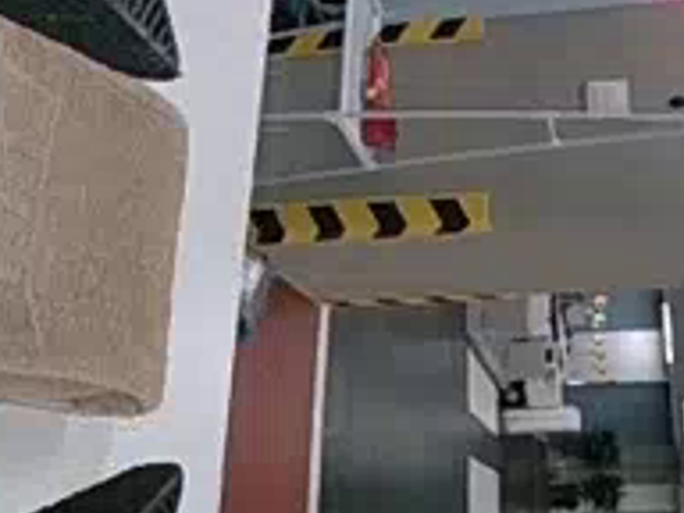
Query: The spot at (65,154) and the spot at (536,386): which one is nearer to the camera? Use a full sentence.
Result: Comparing how far the spot at (65,154) and the spot at (536,386) are from the camera, the nearer is the spot at (65,154).
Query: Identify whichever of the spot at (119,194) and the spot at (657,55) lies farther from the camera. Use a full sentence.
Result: Comparing the spot at (119,194) with the spot at (657,55), the object at greater depth is the spot at (657,55).
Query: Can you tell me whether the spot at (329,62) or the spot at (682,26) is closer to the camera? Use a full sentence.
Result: Of the two, the spot at (329,62) and the spot at (682,26), the one nearest the camera is the spot at (682,26).
